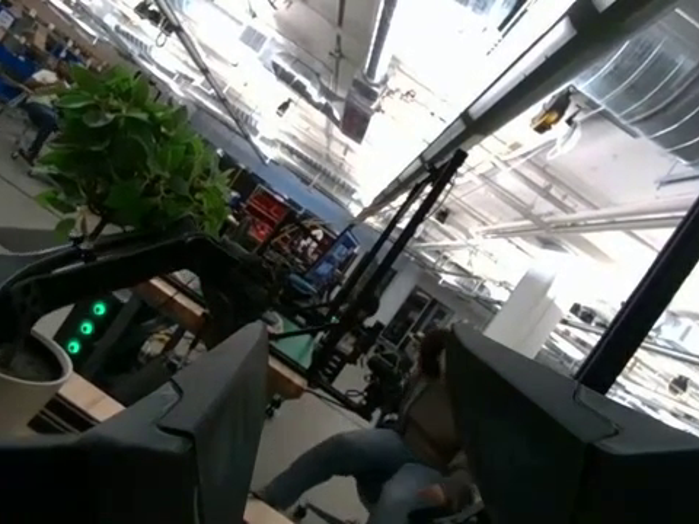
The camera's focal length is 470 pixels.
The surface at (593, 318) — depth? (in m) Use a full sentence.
The surface at (593, 318) has a depth from the camera of 4.536 m.
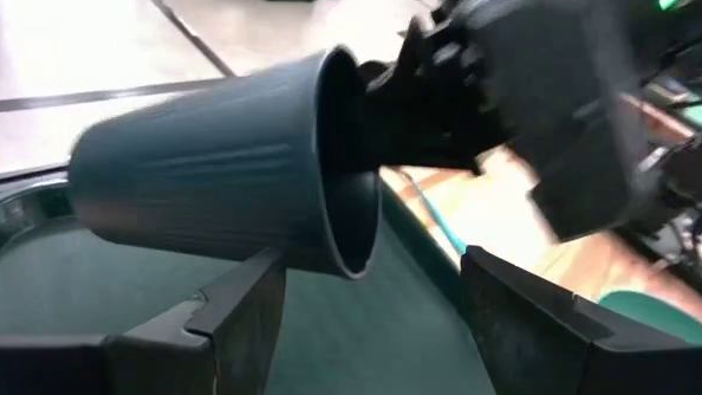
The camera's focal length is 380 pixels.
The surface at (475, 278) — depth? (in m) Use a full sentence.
The surface at (475, 278) has a depth from the camera of 0.093 m.
